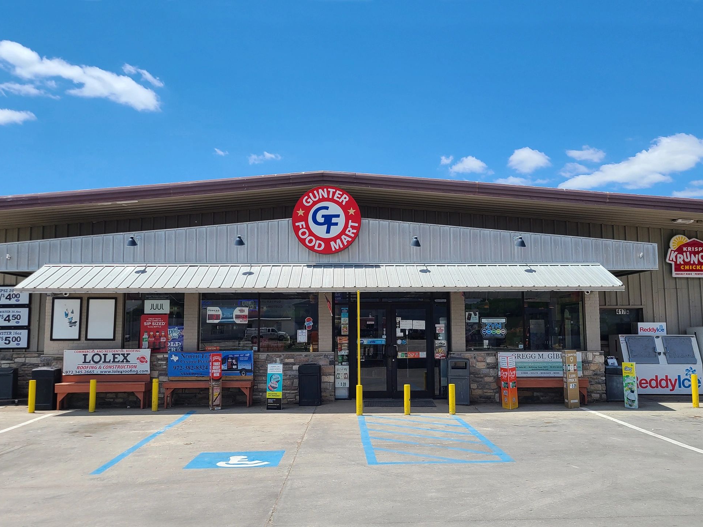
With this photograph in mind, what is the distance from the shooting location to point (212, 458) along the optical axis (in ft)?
28.4

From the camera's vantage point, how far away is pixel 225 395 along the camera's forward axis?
45.4 ft

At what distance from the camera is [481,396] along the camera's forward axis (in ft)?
45.6

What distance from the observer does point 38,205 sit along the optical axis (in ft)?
46.6

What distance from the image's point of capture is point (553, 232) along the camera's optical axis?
53.9 ft

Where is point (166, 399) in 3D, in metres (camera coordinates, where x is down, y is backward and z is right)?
(3.18, -13.40, -4.32)

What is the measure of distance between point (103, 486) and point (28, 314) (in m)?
10.6

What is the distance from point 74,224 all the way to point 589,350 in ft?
46.3

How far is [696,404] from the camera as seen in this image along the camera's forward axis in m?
13.4

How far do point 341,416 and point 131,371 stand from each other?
5.31 m

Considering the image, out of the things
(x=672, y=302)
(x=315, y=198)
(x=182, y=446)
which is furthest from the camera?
(x=672, y=302)

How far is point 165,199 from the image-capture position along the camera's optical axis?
47.0ft

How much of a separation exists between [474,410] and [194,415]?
617 centimetres

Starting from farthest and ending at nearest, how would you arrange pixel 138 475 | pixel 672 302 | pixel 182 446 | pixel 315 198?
pixel 672 302 > pixel 315 198 > pixel 182 446 > pixel 138 475

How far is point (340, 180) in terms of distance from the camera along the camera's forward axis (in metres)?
14.3

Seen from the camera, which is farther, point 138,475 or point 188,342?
point 188,342

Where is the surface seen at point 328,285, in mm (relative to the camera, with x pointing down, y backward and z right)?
(490, -12878, -512)

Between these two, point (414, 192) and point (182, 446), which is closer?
point (182, 446)

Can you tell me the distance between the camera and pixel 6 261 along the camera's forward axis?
46.8 feet

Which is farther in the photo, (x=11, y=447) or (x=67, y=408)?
(x=67, y=408)

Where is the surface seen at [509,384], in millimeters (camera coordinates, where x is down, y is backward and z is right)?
(2790, -13217, 3666)

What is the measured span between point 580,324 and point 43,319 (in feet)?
47.8

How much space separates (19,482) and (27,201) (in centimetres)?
869
